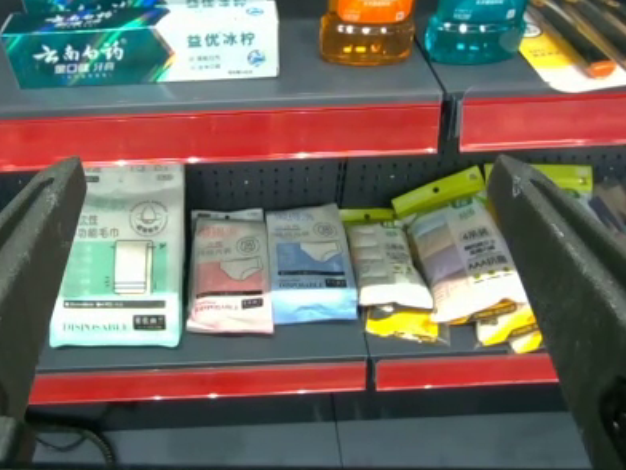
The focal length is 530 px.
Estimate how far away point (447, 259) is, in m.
0.752
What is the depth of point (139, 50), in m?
0.398
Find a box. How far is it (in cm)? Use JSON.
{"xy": [162, 43], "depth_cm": 39.5}
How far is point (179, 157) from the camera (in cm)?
39.4
